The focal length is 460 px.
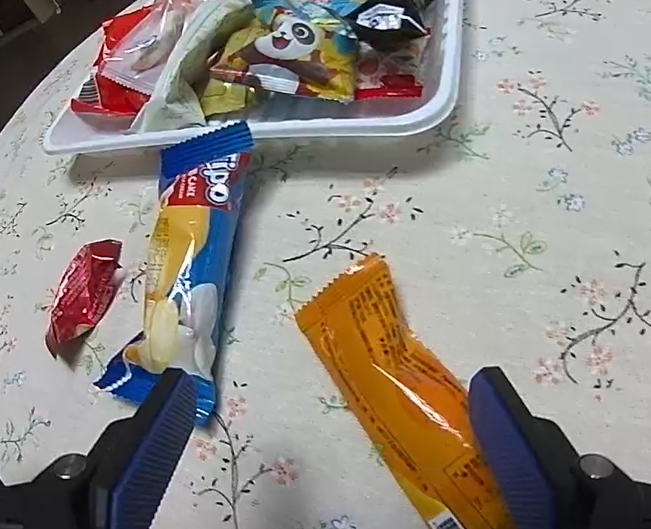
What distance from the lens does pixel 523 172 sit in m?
0.188

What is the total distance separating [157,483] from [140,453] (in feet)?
0.035

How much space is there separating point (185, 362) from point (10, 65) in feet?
9.531

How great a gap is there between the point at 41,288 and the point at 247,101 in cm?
17.3

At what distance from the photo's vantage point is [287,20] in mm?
215

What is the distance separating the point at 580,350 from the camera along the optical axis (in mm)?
147

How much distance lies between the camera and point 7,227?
298 mm

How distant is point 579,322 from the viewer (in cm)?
15.2

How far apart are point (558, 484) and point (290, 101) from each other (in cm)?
23.2

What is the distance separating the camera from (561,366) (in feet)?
0.483

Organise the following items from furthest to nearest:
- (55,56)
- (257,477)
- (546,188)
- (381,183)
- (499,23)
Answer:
(55,56)
(499,23)
(381,183)
(546,188)
(257,477)

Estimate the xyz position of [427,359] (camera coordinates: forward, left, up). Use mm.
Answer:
(155, -35, -33)

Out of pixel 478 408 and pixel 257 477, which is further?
pixel 257 477

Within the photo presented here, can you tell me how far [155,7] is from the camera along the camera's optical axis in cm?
28.5

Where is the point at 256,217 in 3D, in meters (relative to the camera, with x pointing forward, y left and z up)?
(0.219, 0.033, 0.022)

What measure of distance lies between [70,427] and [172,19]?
0.264m

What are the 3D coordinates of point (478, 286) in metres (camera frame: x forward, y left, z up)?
(0.171, -0.059, -0.009)

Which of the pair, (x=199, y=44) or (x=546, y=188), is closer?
(x=546, y=188)

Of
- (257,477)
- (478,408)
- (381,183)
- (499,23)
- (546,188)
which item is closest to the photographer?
(478,408)

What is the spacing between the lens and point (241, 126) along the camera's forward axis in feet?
0.676

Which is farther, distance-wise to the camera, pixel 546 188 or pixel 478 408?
pixel 546 188

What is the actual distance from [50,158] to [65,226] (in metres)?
0.097

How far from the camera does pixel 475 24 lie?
24.5 centimetres
